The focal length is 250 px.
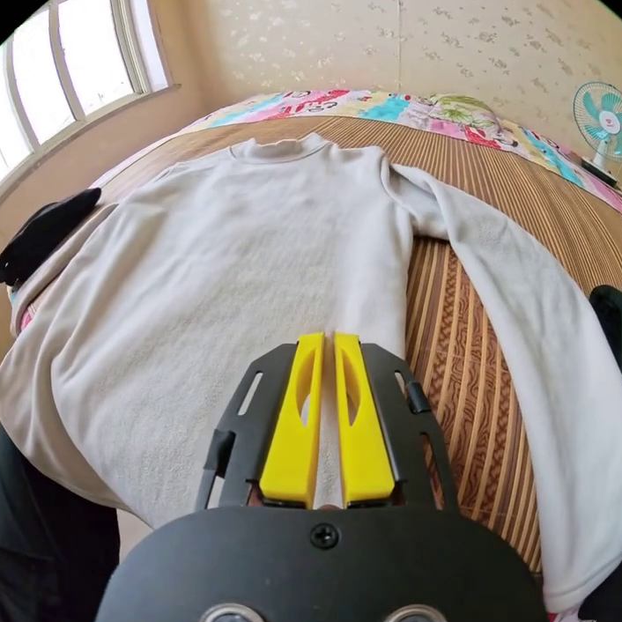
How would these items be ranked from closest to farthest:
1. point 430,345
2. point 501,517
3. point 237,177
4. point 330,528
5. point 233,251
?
1. point 330,528
2. point 501,517
3. point 430,345
4. point 233,251
5. point 237,177

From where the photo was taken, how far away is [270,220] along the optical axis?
0.806 feet

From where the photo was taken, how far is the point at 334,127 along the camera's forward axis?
52.0cm

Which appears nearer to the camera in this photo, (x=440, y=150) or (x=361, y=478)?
(x=361, y=478)

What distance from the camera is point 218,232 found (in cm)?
24.0

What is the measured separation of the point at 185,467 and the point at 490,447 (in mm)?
188

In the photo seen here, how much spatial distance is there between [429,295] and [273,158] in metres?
0.32

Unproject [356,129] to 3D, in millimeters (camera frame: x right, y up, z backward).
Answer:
(100, 425, -495)

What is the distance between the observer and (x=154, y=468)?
0.12 m

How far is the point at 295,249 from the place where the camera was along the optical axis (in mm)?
217

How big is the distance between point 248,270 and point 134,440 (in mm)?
156

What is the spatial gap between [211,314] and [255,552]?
0.547 feet

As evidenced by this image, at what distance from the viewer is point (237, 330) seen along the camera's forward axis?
173 mm

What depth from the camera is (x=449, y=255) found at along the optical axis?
209 mm

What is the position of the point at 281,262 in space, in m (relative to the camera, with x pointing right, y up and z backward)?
(-0.025, 0.041, -0.208)

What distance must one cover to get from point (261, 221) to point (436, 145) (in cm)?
43.7

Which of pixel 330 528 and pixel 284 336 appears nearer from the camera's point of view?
pixel 330 528

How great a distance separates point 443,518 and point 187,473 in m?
0.14

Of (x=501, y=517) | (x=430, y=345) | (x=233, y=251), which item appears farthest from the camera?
(x=233, y=251)

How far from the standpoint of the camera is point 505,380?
5.28 inches

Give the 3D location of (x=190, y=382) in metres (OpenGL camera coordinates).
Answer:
(-0.082, -0.046, -0.151)

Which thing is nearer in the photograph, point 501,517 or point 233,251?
point 501,517

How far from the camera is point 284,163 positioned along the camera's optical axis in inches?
13.18
